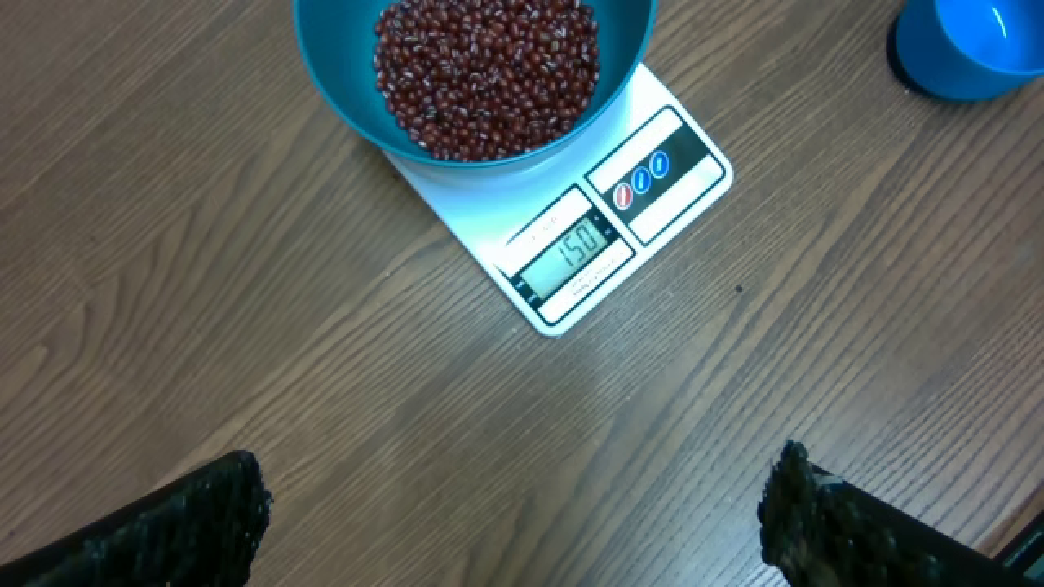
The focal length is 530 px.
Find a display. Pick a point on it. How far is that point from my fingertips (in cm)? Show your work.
Where the fingertips would meet: at (518, 482), depth ≈ 9.5 cm
Display: at (581, 243), depth ≈ 31.5 cm
Ahead = object depth - fingertip depth = 31.5 - 9.5 = 22.0 cm
Right of the fingertips ≈ 3.5 cm
Down from the fingertips ≈ -6.4 cm
Total distance = √(ahead² + right² + down²) = √(22.0² + 3.5² + (-6.4)²) = 23.2 cm
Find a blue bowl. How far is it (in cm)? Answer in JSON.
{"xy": [335, 23], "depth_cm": 26.9}
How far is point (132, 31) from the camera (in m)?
0.363
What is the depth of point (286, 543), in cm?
32.5
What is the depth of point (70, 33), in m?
0.366
